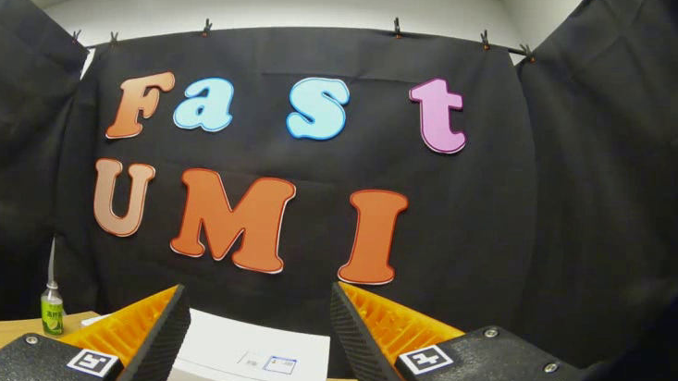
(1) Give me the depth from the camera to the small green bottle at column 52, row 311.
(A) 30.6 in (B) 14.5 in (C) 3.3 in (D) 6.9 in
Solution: B
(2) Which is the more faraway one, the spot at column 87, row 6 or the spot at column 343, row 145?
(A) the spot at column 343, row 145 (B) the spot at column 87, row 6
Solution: B
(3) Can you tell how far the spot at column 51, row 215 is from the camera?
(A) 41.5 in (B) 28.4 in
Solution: B
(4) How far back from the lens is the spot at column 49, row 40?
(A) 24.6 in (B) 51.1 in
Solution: A
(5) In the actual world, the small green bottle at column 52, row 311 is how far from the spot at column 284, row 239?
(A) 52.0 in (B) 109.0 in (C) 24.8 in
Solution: C
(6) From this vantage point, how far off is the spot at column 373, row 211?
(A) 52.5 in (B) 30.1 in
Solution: B
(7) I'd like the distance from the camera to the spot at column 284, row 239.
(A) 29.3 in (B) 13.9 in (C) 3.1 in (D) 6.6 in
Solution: A
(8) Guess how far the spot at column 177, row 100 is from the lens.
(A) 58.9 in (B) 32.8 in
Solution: B
